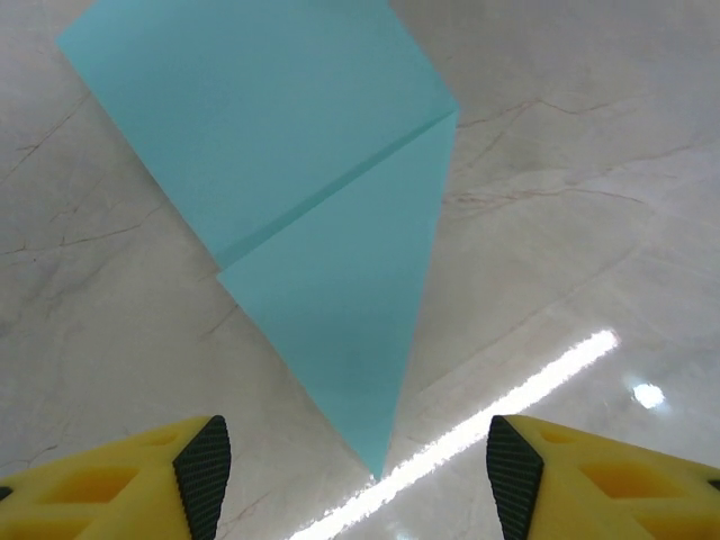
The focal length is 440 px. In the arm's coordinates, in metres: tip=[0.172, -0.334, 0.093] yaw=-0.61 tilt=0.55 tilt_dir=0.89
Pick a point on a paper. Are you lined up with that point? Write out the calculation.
Paper: at (268, 109)
Spot straight below the gripper: (347, 383)
Gap right in the image ≈ -0.030 m
Gap up in the image ≈ 0.104 m
Image right, in the arm's axes = (cos(yaw), sin(yaw)) = (cos(-0.61), sin(-0.61)) = (0.820, -0.573)
Image up, in the arm's axes = (-sin(yaw), cos(yaw)) = (0.573, 0.820)
Move = gap right × image right + gap up × image up = -0.030 × (0.820, -0.573) + 0.104 × (0.573, 0.820) = (0.035, 0.102) m
Target = tip + move = (0.172, -0.334) + (0.035, 0.102) = (0.207, -0.232) m
Distance to move = √(0.035² + 0.102²) = 0.108 m
Lined up (within 0.02 m)? 0.108 ≥ 0.02, so no
